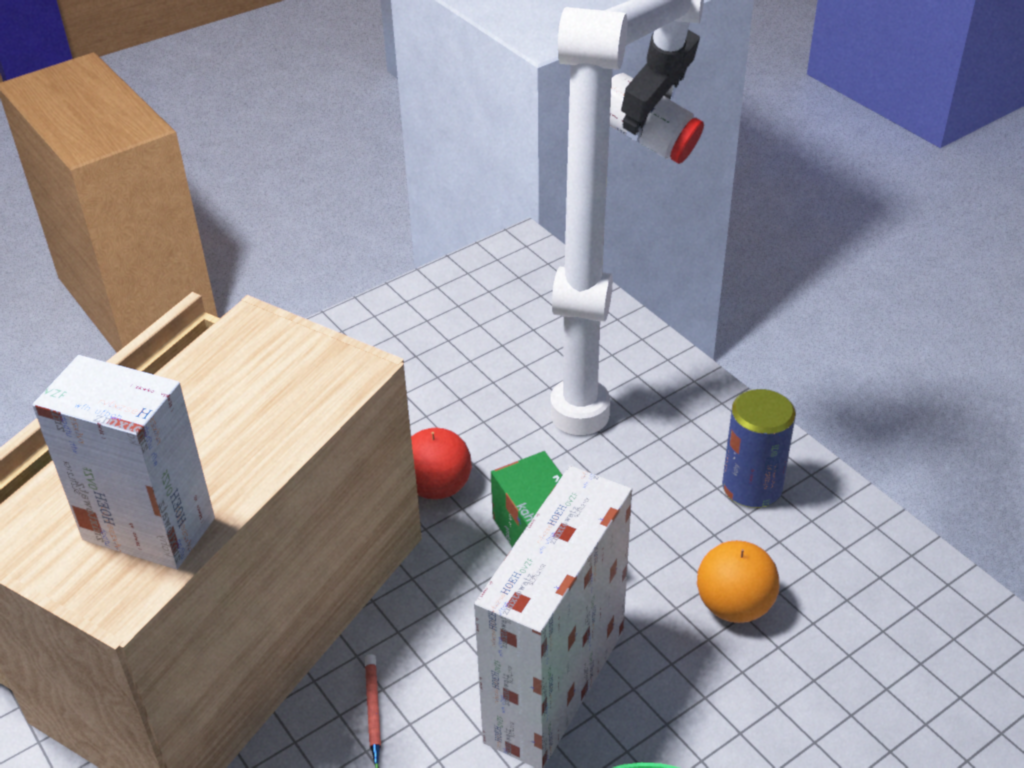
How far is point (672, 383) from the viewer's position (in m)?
1.58

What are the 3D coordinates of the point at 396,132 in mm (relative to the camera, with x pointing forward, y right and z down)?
(3542, -310, -674)

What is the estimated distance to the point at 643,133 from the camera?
5.807ft

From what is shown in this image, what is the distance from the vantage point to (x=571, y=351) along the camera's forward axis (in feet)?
4.76

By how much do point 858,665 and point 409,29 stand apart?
1481 millimetres

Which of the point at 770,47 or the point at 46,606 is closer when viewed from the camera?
the point at 46,606

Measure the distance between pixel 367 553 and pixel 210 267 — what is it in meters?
1.95

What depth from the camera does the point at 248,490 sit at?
112.3 cm

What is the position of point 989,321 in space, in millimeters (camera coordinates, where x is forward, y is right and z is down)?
(2925, 1057, -138)

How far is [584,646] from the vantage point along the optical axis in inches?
47.14

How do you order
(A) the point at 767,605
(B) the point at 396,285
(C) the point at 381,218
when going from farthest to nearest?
(C) the point at 381,218, (B) the point at 396,285, (A) the point at 767,605

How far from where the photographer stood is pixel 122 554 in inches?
42.27

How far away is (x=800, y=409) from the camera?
273.3 cm

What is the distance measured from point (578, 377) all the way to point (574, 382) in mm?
10

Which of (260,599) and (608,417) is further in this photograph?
(608,417)

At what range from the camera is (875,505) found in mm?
1431

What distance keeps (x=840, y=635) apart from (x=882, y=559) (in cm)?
11.3
